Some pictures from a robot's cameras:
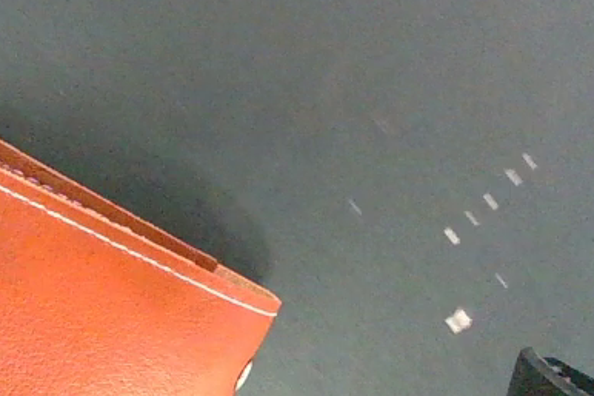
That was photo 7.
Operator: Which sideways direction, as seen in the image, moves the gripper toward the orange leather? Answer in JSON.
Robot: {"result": "left"}
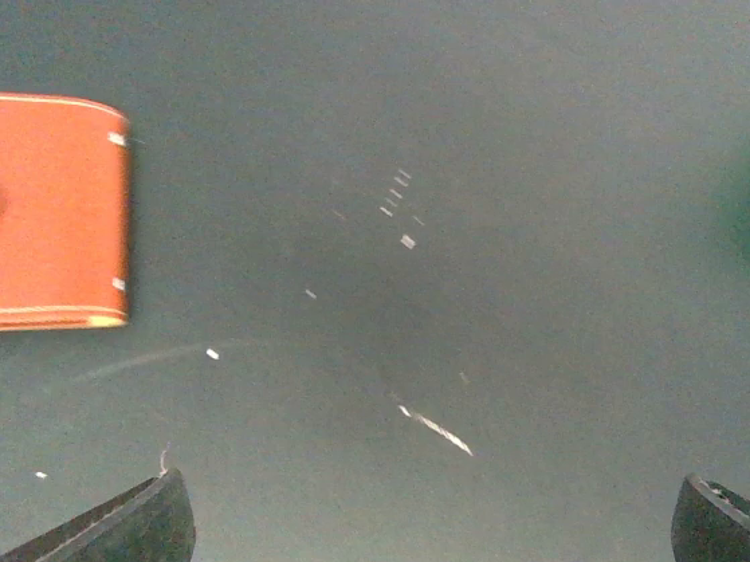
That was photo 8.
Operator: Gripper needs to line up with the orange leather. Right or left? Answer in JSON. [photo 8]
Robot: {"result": "left"}
